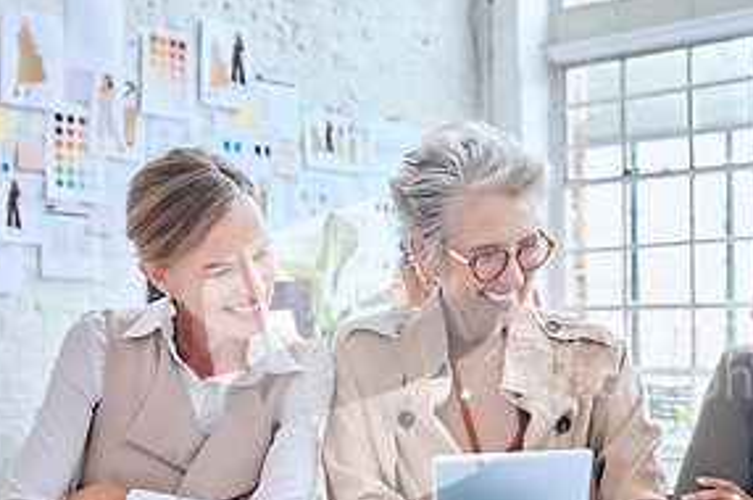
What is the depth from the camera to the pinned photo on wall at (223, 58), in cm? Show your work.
Opposite edges: (224, 21), (223, 109)
Actual size across the view ~ 36.4 cm
Size in pixels = sqrt((224 - 223)**2 + (109 - 21)**2) = 88 px
Focal length ~ 1130 px
Depth = focal length * actual size / size in pixels = 1130 * 36.4 / 88 = 467.4 cm
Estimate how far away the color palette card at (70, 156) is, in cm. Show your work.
Opposite edges: (75, 108), (75, 204)
Actual size across the view ~ 34.7 cm
Size in pixels = 204 - 108 = 96 px
Depth = focal length * actual size / size in pixels = 1130 * 34.7 / 96 = 408.4 cm
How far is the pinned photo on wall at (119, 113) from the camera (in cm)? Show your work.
Opposite edges: (118, 74), (117, 161)
Actual size across the view ~ 32.6 cm
Size in pixels = sqrt((118 - 117)**2 + (161 - 74)**2) = 87 px
Depth = focal length * actual size / size in pixels = 1130 * 32.6 / 87 = 423.4 cm
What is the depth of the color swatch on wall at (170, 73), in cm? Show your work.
Opposite edges: (166, 28), (166, 118)
Actual size across the view ~ 35.5 cm
Size in pixels = 118 - 28 = 90 px
Depth = focal length * actual size / size in pixels = 1130 * 35.5 / 90 = 445.7 cm
